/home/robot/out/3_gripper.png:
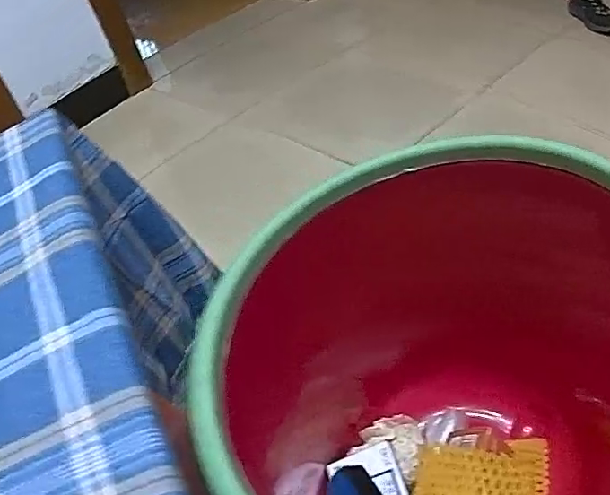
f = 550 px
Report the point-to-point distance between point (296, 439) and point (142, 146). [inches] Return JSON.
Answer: {"result_in": 50.7}
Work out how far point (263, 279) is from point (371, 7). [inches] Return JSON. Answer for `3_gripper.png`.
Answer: {"result_in": 76.2}
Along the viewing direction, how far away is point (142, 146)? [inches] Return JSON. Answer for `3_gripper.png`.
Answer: {"result_in": 58.4}
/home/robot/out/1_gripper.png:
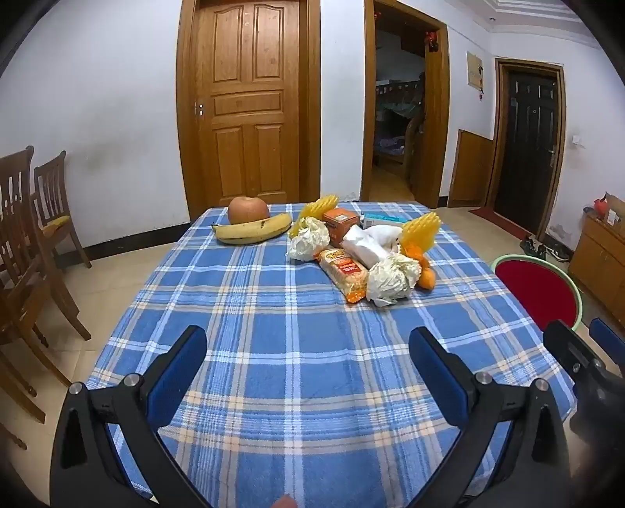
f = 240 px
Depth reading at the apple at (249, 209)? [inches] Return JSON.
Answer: {"result_in": 15.6}
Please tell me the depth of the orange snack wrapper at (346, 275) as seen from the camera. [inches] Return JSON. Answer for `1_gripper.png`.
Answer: {"result_in": 11.2}
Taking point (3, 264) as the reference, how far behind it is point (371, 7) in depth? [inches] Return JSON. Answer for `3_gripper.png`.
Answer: {"result_in": 66.1}
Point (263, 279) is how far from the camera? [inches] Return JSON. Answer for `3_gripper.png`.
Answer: {"result_in": 10.8}
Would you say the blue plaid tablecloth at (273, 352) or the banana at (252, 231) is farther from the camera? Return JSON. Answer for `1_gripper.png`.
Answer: {"result": "banana"}
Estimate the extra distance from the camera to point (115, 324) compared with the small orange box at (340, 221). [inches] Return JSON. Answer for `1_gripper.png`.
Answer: {"result_in": 21.6}
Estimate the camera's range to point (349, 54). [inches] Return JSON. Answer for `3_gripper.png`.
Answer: {"result_in": 65.6}
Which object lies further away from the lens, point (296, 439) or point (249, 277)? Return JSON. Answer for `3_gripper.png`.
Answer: {"result": "point (296, 439)"}
